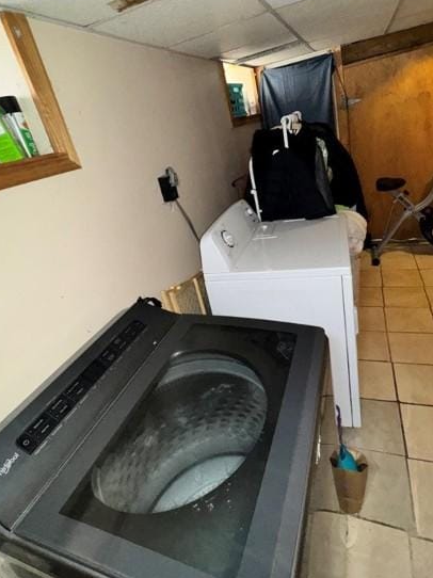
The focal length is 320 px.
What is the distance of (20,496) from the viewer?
0.74 metres

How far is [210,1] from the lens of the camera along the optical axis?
1170 millimetres

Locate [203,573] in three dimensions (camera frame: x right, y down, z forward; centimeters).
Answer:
(-2, 46, 58)

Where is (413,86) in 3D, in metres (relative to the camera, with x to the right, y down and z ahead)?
(1.83, -1.89, 2.72)

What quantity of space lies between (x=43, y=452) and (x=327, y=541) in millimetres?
1032

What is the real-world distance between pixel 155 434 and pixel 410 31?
360cm

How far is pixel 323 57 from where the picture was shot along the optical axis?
2739 millimetres

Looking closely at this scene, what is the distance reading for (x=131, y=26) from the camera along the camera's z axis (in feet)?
4.16

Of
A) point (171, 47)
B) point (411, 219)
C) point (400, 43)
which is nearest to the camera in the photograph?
point (171, 47)

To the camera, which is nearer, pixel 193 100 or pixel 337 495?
pixel 337 495

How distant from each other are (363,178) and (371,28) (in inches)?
54.0

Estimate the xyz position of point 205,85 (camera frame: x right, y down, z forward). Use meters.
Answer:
(-0.08, -1.45, 2.13)

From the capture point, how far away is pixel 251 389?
3.34 feet

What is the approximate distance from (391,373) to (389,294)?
3.04 ft

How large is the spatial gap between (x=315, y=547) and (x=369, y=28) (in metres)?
3.06

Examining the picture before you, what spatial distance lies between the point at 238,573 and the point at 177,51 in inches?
89.0

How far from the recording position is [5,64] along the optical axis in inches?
39.7

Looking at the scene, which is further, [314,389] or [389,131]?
[389,131]

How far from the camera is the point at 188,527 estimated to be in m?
0.66

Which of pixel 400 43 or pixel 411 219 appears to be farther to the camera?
pixel 411 219

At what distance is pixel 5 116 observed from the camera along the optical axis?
3.19 ft

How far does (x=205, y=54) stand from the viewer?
6.65 ft

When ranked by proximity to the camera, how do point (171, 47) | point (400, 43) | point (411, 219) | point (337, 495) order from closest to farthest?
point (337, 495)
point (171, 47)
point (400, 43)
point (411, 219)
